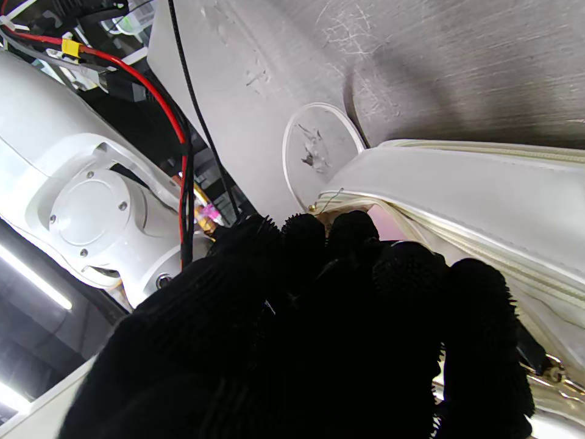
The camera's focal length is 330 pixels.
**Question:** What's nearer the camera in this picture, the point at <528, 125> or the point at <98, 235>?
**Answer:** The point at <528, 125>.

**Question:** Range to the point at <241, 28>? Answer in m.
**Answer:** About 0.341 m.

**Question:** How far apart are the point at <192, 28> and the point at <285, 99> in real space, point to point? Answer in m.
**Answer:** About 0.192 m.

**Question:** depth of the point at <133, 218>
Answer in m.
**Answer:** About 0.236 m.

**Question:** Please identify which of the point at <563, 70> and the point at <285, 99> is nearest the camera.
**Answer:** The point at <563, 70>.

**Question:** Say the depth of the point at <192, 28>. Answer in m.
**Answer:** About 0.446 m.

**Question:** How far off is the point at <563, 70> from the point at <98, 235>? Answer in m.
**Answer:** About 0.278 m.

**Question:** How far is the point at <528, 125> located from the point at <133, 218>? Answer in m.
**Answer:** About 0.245 m.

